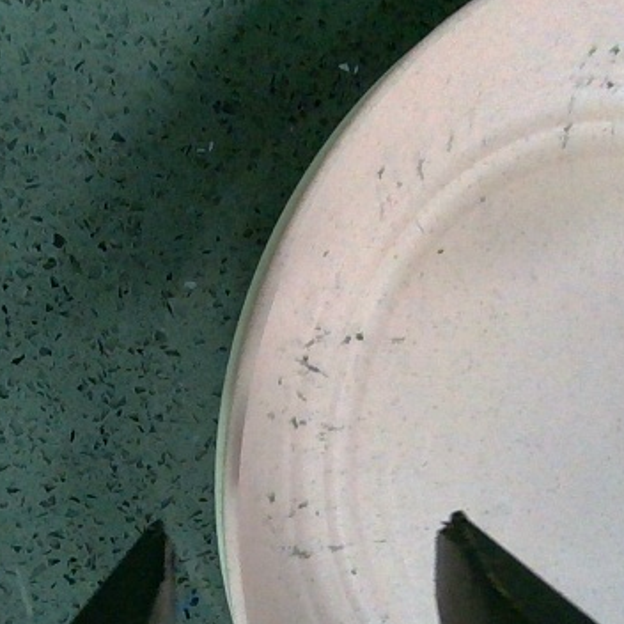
Q: Left of the end effector or right of it, where's the cream plate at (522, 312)?
A: For alignment with the cream plate, the direction of travel is right.
